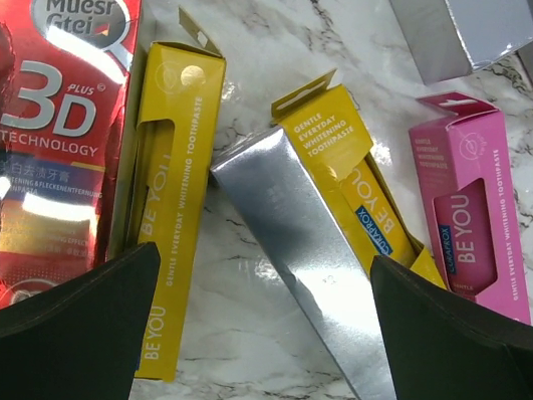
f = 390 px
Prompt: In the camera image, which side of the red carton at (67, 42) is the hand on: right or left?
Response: Right.

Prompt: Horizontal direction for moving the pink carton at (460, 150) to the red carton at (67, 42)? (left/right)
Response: Left.

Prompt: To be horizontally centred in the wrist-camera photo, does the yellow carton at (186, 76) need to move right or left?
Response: Right.

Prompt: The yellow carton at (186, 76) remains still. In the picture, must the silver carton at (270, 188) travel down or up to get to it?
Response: Up.

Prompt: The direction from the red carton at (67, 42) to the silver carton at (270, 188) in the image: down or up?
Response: Down.

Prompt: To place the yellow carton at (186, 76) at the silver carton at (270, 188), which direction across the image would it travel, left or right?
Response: Right.

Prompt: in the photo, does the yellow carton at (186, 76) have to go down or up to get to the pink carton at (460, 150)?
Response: Down.

